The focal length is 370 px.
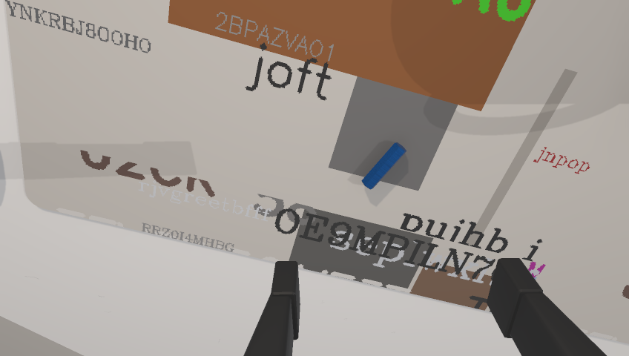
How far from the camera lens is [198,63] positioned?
0.195m

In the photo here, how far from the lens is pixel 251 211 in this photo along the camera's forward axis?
23.6 centimetres

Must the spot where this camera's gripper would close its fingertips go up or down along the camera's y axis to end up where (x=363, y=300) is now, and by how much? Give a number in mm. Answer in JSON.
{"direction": "down", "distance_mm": 54}

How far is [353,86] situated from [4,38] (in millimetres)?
183

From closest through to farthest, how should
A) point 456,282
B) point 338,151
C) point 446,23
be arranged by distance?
point 446,23 → point 338,151 → point 456,282

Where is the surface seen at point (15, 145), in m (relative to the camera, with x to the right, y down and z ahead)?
(-0.177, -0.019, 0.222)

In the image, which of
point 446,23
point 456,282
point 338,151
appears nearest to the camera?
point 446,23

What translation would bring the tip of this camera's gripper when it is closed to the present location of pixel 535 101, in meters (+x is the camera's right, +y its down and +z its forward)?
(0.090, -0.075, 0.074)

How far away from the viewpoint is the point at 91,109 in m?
0.208

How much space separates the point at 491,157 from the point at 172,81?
181 millimetres

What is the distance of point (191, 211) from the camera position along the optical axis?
238 mm

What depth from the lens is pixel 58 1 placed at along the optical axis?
0.183 meters

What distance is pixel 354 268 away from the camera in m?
0.254

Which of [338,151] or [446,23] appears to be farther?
[338,151]

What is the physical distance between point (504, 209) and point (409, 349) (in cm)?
13.7

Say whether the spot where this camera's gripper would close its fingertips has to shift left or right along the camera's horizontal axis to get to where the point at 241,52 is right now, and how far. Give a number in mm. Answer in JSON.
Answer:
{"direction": "left", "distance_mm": 64}

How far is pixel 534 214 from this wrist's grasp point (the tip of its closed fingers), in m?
0.152

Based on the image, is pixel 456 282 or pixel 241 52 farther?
pixel 456 282

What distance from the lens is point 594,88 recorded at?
0.637ft

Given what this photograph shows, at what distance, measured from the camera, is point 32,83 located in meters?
0.203

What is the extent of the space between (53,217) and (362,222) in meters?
0.201

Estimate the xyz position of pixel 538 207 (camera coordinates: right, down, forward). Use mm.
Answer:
(136, 18, 228)

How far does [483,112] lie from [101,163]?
221 mm

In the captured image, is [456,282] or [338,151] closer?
[338,151]

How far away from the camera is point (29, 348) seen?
1353mm

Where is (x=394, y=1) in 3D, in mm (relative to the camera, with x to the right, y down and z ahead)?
(38, -84, 178)

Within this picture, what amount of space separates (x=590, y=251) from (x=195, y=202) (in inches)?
10.00
